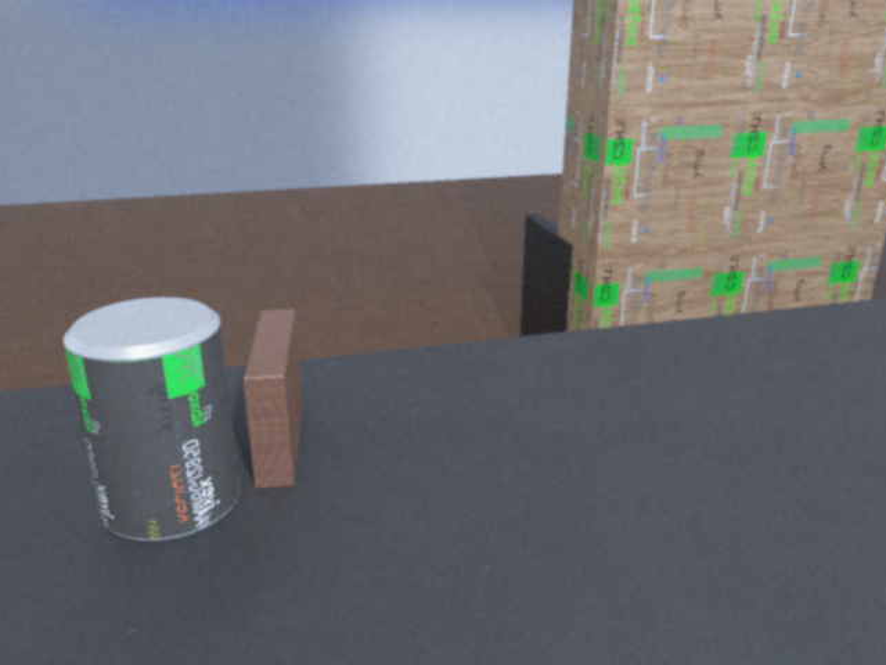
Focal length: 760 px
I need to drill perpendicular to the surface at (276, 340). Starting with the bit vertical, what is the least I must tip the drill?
around 0 degrees
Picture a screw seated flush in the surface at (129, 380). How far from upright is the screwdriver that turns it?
around 90 degrees
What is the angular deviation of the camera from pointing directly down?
around 67 degrees
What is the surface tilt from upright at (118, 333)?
around 90 degrees
